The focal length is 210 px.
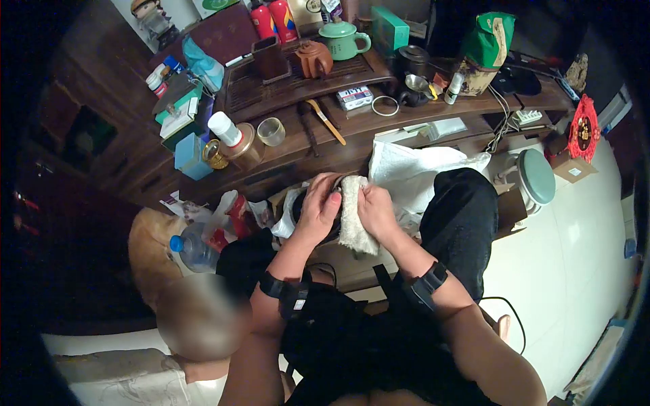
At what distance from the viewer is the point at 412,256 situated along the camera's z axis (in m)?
0.316

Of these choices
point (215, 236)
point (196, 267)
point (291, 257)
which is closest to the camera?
point (291, 257)

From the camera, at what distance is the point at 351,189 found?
32.6cm

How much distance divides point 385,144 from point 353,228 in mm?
327

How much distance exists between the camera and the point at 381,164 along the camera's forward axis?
60.6 centimetres

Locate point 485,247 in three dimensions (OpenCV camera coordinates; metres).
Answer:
(0.318, 0.082, 0.344)

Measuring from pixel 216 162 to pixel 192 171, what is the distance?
3.33 inches

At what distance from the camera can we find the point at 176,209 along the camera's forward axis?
0.703 metres

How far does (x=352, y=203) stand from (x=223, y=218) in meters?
0.470

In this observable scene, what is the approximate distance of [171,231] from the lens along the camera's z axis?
99.4 cm

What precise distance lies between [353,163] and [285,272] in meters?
0.447

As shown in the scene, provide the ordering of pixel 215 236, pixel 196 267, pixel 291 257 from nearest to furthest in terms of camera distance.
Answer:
pixel 291 257
pixel 215 236
pixel 196 267

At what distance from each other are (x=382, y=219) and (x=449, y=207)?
0.170m

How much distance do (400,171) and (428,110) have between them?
0.205m

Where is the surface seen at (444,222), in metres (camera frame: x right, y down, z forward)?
(0.235, 0.031, 0.394)

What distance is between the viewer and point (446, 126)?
64.8cm

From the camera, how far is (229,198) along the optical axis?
0.592 meters

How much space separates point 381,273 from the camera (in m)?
0.523

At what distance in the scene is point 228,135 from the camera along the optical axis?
0.393 meters

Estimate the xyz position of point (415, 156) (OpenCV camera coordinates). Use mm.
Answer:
(245, -154, 572)

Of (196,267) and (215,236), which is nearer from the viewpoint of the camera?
(215,236)
